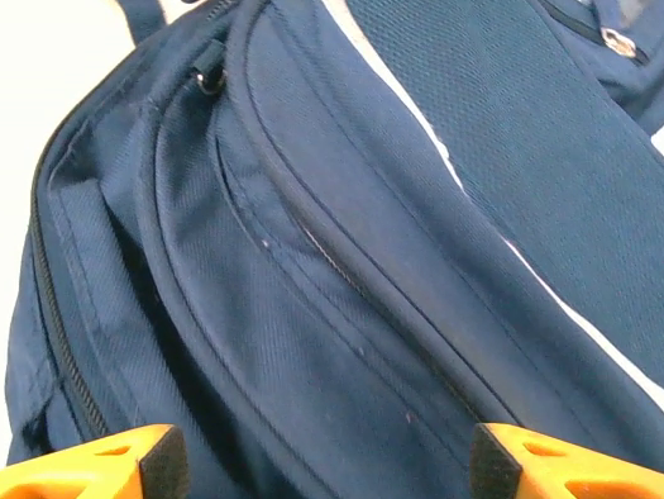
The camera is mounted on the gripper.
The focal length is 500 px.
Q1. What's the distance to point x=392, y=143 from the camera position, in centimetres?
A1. 13.8 cm, roughly.

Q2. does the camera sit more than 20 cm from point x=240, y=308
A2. nope

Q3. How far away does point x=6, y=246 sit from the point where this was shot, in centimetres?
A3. Its depth is about 21.0 cm.

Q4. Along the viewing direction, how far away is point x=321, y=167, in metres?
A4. Approximately 0.131 m.

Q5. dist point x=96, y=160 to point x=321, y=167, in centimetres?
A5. Straight line: 6.7 cm.

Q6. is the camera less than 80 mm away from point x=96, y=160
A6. nope

